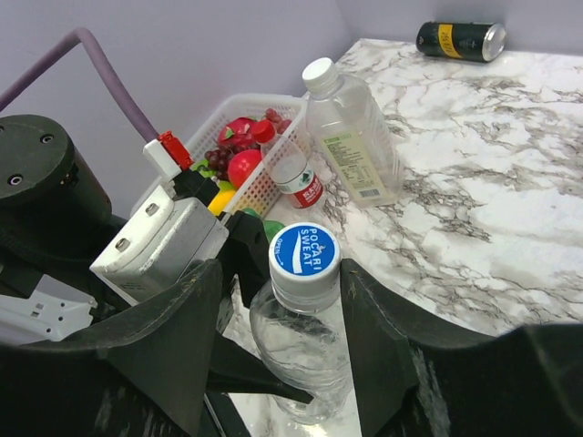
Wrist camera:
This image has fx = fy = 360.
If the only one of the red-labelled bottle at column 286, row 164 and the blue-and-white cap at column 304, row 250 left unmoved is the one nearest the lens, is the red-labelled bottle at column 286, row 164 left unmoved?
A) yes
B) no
B) no
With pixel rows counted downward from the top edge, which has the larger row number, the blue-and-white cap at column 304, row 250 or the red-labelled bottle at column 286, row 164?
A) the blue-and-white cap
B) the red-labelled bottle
A) the blue-and-white cap
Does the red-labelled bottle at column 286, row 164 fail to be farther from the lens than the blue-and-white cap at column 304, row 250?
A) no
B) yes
A) no
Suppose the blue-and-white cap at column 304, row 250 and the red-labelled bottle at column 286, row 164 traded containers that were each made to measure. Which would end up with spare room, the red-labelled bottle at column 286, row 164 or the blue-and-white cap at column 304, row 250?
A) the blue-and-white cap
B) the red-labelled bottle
A) the blue-and-white cap
